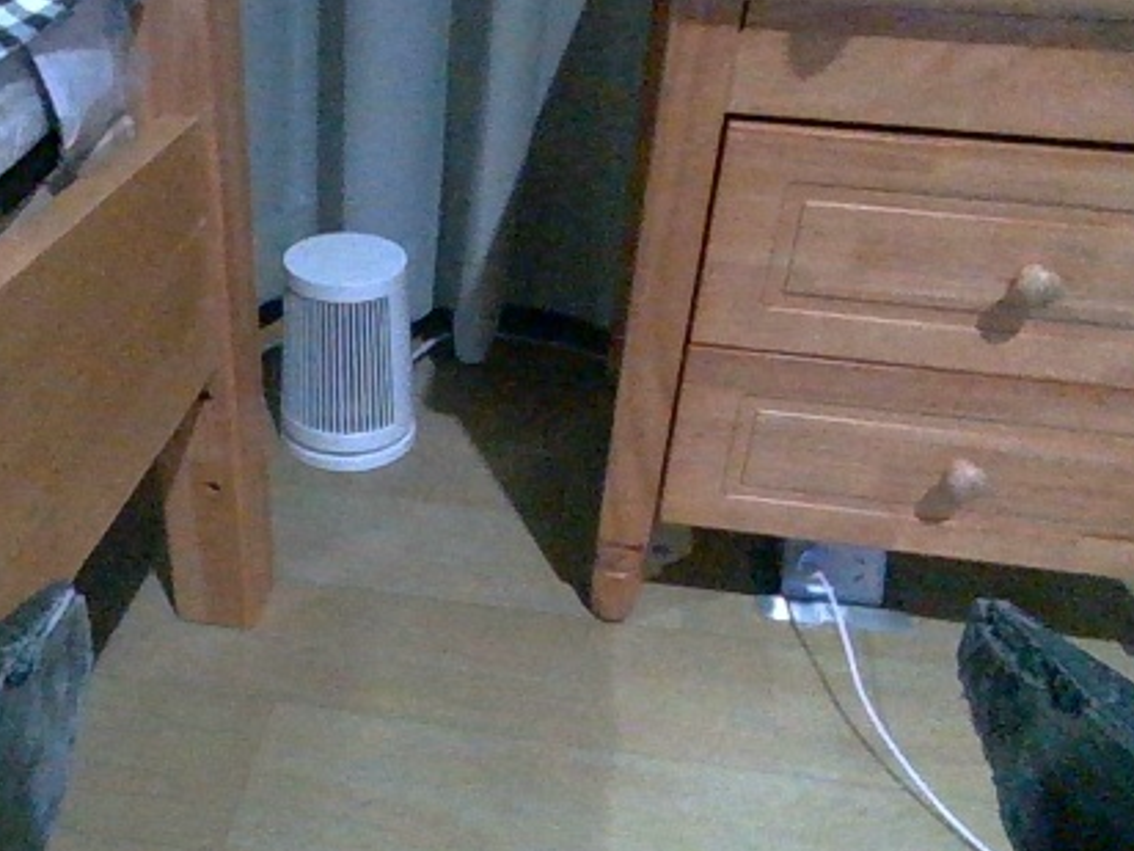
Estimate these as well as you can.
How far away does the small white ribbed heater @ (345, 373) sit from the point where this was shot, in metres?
0.952 metres.
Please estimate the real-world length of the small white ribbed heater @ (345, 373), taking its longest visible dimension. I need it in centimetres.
20.9 centimetres.
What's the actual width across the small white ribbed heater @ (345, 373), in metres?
0.109 metres.
